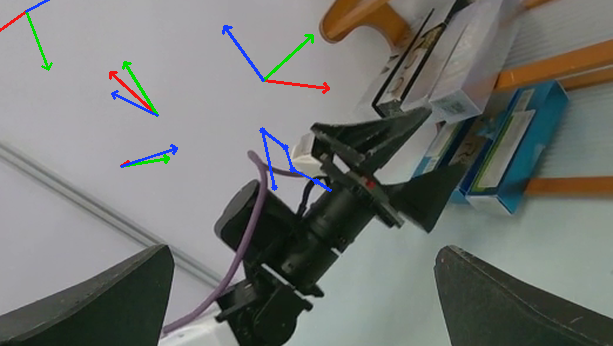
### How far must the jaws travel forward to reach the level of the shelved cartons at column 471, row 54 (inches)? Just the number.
13.0

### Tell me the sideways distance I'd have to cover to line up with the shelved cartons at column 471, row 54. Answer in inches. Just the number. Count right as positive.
+6.7

